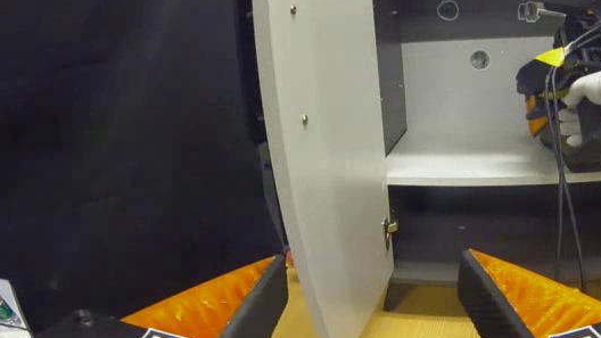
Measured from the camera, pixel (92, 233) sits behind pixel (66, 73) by 0.12 metres.
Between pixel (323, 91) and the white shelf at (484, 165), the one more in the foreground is pixel (323, 91).
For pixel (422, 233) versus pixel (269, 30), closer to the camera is pixel (269, 30).
